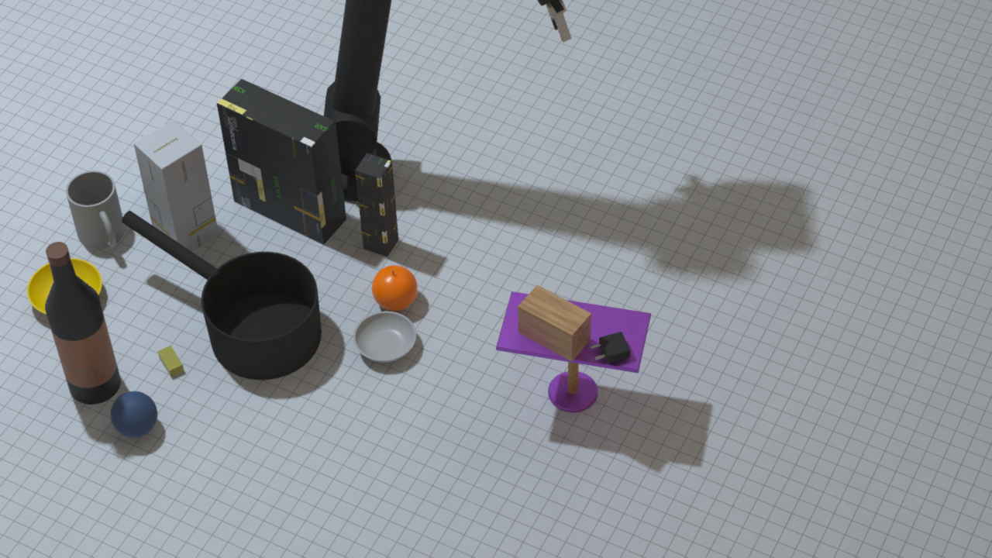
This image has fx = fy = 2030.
Depth reading at the block at pixel (170, 361), in metres?
roughly 2.98 m
What distance is point (339, 494) from the camera at, in metres?
roughly 2.85 m
What distance is there between the bowl at pixel (384, 336) and point (328, 191), in metres?
roughly 0.24 m
Give the depth of the bottle at pixel (80, 332) relative to the camera. Answer in metres.
roughly 2.83 m
